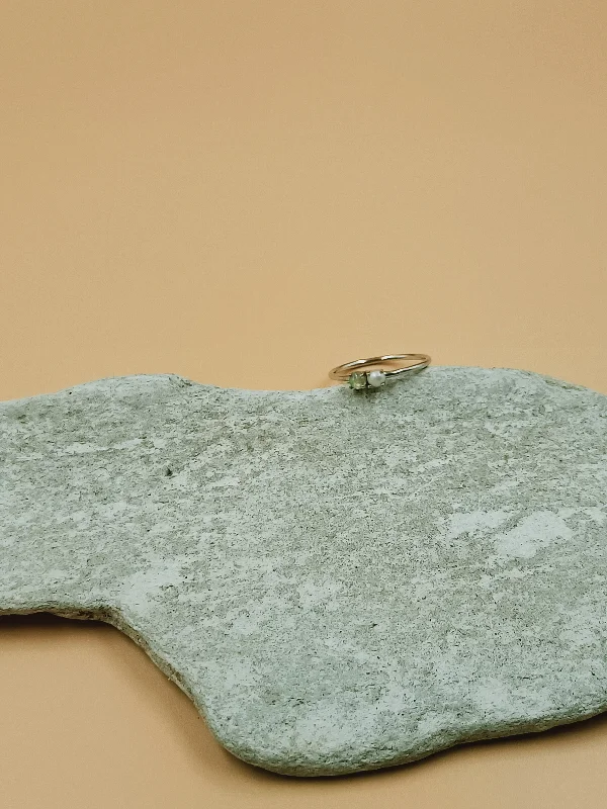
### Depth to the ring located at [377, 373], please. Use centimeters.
22.8 cm.

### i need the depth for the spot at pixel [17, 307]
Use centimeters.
24.8 cm.

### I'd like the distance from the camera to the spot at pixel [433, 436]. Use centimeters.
22.8 cm.

